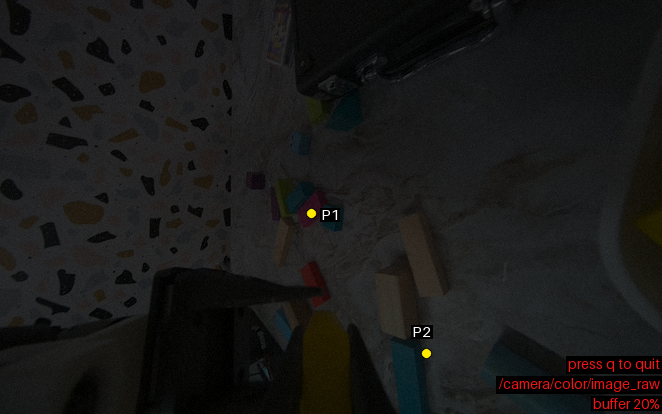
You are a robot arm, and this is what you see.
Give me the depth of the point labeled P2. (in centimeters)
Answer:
24.4 cm
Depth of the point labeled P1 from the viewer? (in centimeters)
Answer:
35.1 cm
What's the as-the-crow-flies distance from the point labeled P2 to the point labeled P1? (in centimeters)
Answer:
21.4 cm
